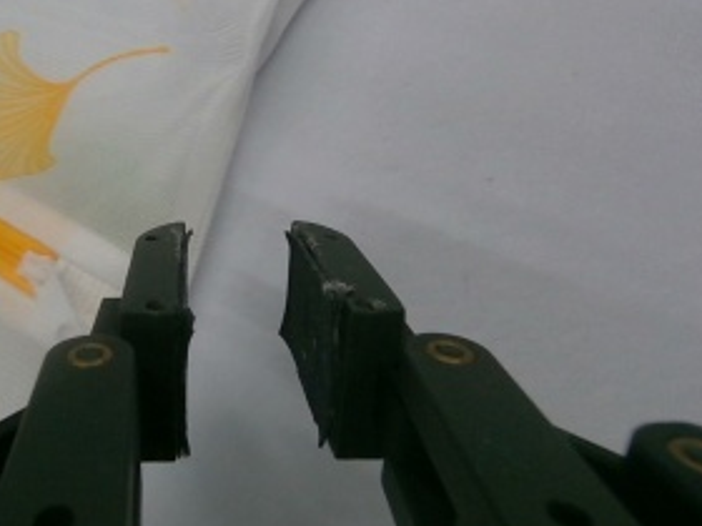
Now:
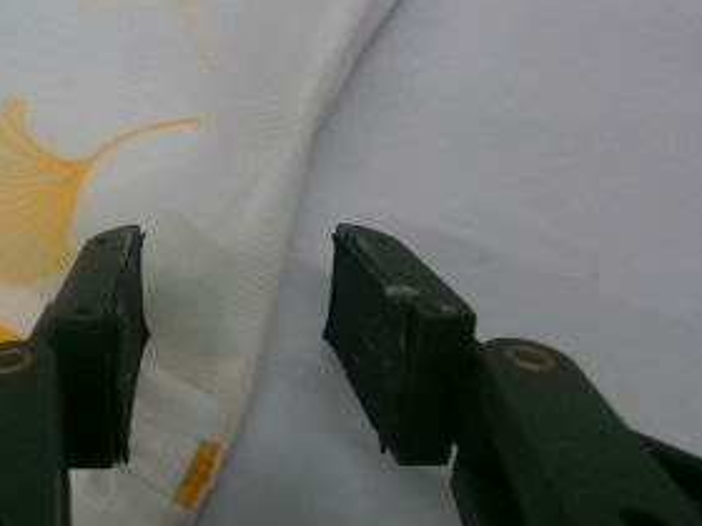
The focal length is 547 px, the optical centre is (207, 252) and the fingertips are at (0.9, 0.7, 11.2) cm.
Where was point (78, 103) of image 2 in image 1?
[64, 36]
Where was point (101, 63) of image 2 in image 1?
[85, 2]
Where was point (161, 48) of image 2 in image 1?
out of view
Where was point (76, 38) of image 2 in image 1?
out of view
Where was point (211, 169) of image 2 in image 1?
[173, 90]
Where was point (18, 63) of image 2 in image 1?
[14, 2]
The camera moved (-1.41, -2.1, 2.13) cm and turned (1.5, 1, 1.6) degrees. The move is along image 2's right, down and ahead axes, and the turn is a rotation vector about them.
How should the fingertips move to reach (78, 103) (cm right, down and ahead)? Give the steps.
Match in image 1: (64, 36)
Lens distortion: small
Corrected for the turn = (64, 36) rotated by (-1.5, -1, -1.6) degrees = (49, 56)
Disparity in y = 56 - 103 = -47 px
Pixels from centre = 56 - 252 = -196 px
Depth = (focal length * move down - pixels from centre * move ahead) / disparity = (547 * (-2.1) - (-196) * 2.13) / (-47) = (-1148.7 - (-417.48)) / (-47) = -731.22 / (-47) = 15.6 cm
Right of the camera = (x - centre x) * depth / focal length = (78 - 207) * 15.6 / 547 = -3.7 cm
Down from the camera = (y - centre y) * depth / focal length = (103 - 252) * 15.6 / 547 = -4.2 cm
From the fingertips = (right, down, depth) - fingertips = (-3.7, -4.2, 15.6) - (0.9, 0.7, 11.2) = (-4.6, -4.9, 4.4) cm
Would closing now pinch that exact spot? no
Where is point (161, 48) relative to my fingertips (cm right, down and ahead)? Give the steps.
Match in image 1: out of view, so can't triangulate
Depth by eye: about 14.7 cm
Right of the camera = (x - centre x) * depth / focal length = (161 - 207) * 14.7 / 547 = -1.2 cm
Down from the camera = (y - centre y) * depth / focal length = (48 - 252) * 14.7 / 547 = -5.5 cm
From the fingertips = (right, down, depth) - fingertips = (-1.2, -5.5, 14.7) - (0.9, 0.7, 11.2) = (-2.1, -6.2, 3.5) cm
Would closing now pinch that exact spot? no
